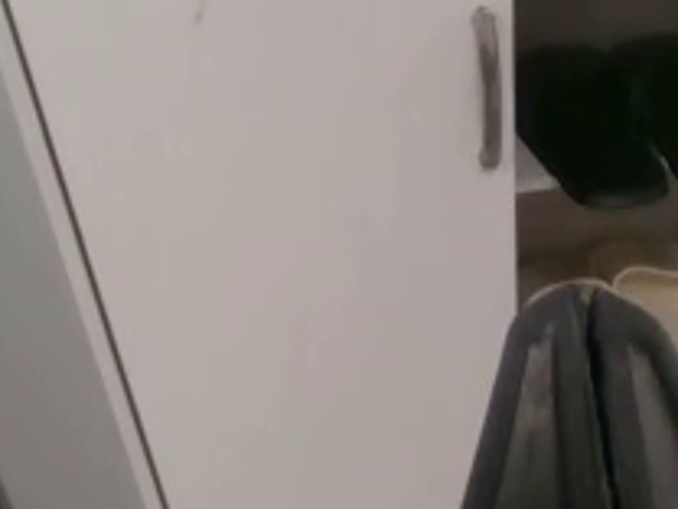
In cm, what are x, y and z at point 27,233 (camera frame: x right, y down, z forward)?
(-23.5, -1.3, 87.0)

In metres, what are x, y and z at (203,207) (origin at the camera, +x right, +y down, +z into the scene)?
(-0.069, -0.024, 0.591)

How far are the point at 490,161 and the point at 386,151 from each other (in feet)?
0.192

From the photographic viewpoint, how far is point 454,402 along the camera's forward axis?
0.685m

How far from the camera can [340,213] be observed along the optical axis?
0.605 m

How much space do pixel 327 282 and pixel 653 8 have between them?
406mm

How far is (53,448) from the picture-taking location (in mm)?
987

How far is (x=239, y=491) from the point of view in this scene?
0.696 m

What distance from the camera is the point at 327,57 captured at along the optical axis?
56.1 cm

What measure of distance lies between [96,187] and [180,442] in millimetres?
175

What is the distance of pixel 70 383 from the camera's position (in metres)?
0.951

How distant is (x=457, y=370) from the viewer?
2.209 feet

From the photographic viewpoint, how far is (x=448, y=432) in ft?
2.290

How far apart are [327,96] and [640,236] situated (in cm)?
48.4

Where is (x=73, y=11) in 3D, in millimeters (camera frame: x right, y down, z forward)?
(-120, -111, 534)

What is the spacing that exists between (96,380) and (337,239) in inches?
16.24

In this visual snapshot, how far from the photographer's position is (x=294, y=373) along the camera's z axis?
0.655m
